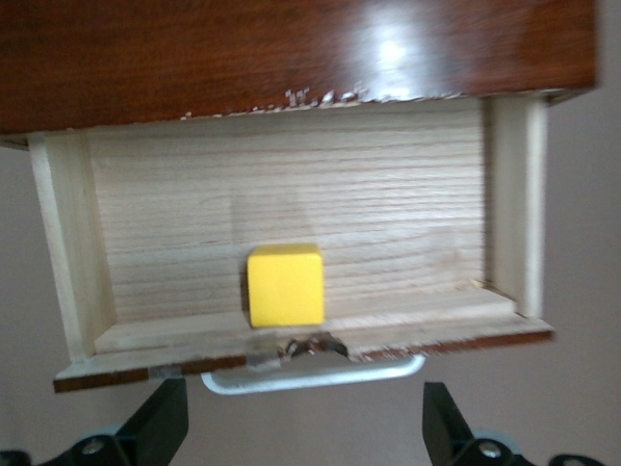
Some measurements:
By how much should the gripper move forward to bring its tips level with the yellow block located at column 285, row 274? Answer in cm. 10.9 centimetres
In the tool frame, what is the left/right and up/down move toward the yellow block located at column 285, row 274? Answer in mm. 21 millimetres left, 28 millimetres up
